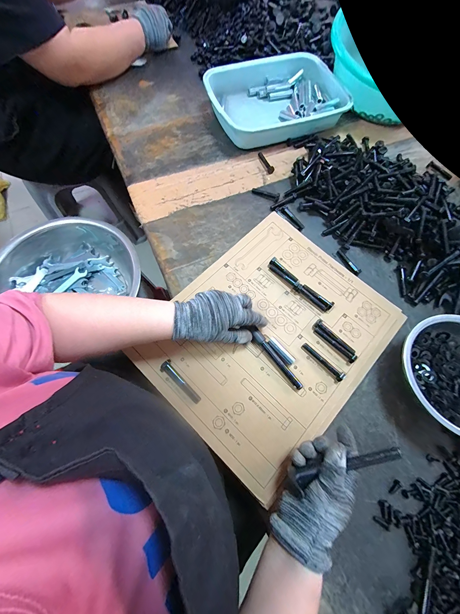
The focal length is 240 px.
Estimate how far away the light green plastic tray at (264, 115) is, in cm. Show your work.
Edges: (213, 112), (340, 84)
Physical size ≈ 32.3 cm
Apparent size = √((340 - 213)² + (112 - 84)²) = 130 px
Distance from the camera = focal length · physical size / apparent size = 240 · 32.3 / 130 = 59.6 cm
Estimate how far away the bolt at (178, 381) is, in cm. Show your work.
Edges: (162, 362), (197, 404)
Physical size ≈ 7.9 cm
Apparent size = √((197 - 162)² + (404 - 362)²) = 55 px
Distance from the camera = focal length · physical size / apparent size = 240 · 7.9 / 55 = 34.5 cm
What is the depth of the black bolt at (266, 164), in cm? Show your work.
Edges: (259, 152), (272, 173)
Physical size ≈ 5.8 cm
Apparent size = √((272 - 259)² + (173 - 152)²) = 25 px
Distance from the camera = focal length · physical size / apparent size = 240 · 5.8 / 25 = 55.7 cm
